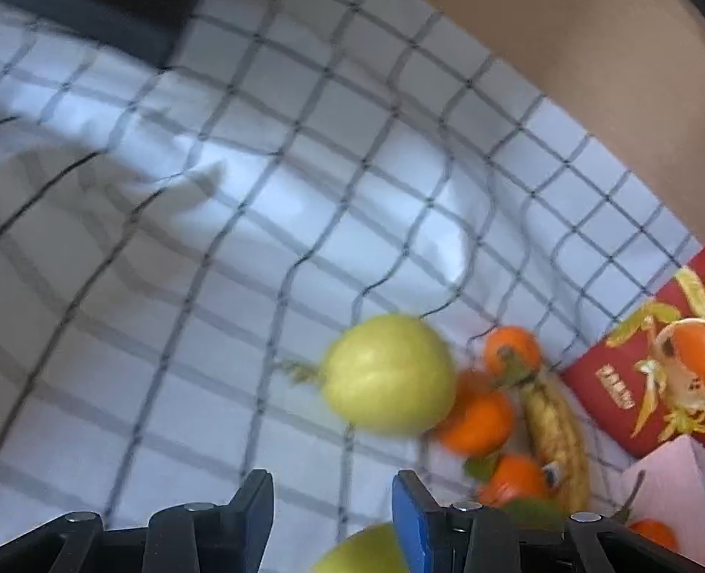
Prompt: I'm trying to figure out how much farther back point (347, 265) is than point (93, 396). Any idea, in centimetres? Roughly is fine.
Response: 13 cm

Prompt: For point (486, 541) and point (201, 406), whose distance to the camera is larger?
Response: point (201, 406)

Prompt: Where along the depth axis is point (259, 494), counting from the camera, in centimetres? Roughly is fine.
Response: 11 cm

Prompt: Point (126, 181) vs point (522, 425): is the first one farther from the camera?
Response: no

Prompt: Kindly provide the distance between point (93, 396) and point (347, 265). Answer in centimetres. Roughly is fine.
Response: 17 cm

